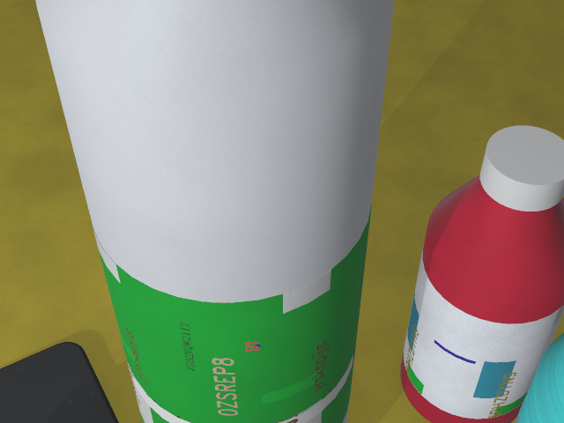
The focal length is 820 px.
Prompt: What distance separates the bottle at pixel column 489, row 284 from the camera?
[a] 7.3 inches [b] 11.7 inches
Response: [b] 11.7 inches

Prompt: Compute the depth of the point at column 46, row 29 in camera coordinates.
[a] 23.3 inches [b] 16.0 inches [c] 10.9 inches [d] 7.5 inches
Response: [d] 7.5 inches

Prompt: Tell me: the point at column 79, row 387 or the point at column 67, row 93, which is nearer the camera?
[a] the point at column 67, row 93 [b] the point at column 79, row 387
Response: [a] the point at column 67, row 93

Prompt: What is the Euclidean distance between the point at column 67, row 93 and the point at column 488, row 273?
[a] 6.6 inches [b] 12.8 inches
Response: [a] 6.6 inches

